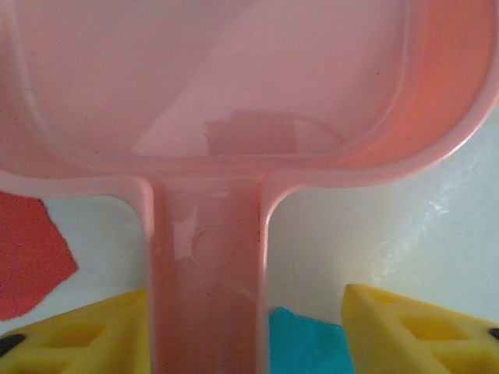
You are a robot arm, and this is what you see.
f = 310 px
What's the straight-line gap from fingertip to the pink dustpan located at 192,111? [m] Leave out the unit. 0.062
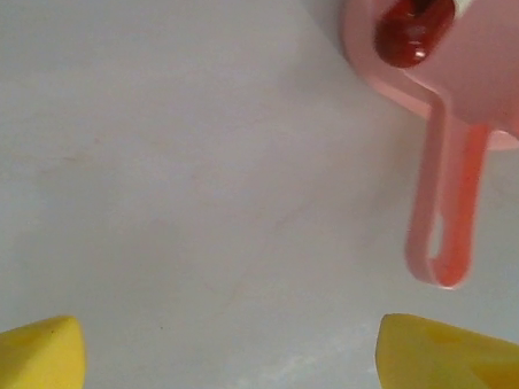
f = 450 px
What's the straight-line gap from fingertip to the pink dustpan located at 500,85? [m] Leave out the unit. 0.230
